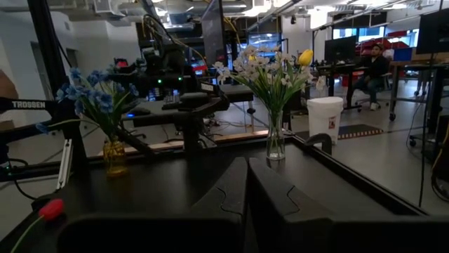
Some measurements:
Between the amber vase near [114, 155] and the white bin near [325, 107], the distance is 9 feet.
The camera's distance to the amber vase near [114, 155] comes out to 2 feet.
